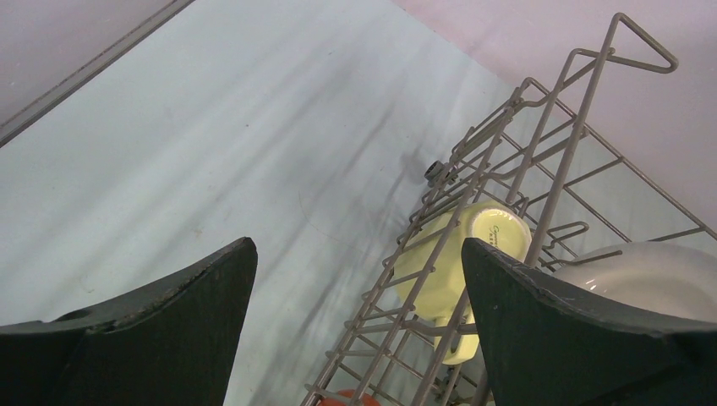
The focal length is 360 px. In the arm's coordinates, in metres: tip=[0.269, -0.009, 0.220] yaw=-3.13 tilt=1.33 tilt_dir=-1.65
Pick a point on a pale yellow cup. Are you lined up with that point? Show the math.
Pale yellow cup: at (491, 223)
Spot straight below the gripper: (275, 314)
Error right in the image ≈ 0.120 m
Error up in the image ≈ 0.046 m
Image right, in the arm's axes = (cos(yaw), sin(yaw)) = (cos(-3.13), sin(-3.13)) = (-1.000, -0.012)
Image up, in the arm's axes = (-sin(yaw), cos(yaw)) = (0.012, -1.000)
Move = error right * image right + error up * image up = 0.120 * (-1.000, -0.012) + 0.046 * (0.012, -1.000) = (-0.119, -0.047) m
New position = tip + move = (0.269, -0.009) + (-0.119, -0.047) = (0.150, -0.056) m
Length of the move = sqrt((-0.119)^2 + (-0.047)^2) = 0.128 m
Lined up (within 0.02 m)? 0.128 >= 0.02, so no
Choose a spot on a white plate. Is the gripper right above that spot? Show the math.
White plate: at (658, 278)
Spot straight below the gripper: (275, 314)
Error right in the image ≈ 0.316 m
Error up in the image ≈ 0.027 m
Image right, in the arm's axes = (cos(yaw), sin(yaw)) = (cos(-3.13), sin(-3.13)) = (-1.000, -0.012)
Image up, in the arm's axes = (-sin(yaw), cos(yaw)) = (0.012, -1.000)
Move = error right * image right + error up * image up = 0.316 * (-1.000, -0.012) + 0.027 * (0.012, -1.000) = (-0.316, -0.031) m
New position = tip + move = (0.269, -0.009) + (-0.316, -0.031) = (-0.047, -0.040) m
Length of the move = sqrt((-0.316)^2 + (-0.031)^2) = 0.318 m
Lined up (within 0.02 m)? 0.318 >= 0.02, so no
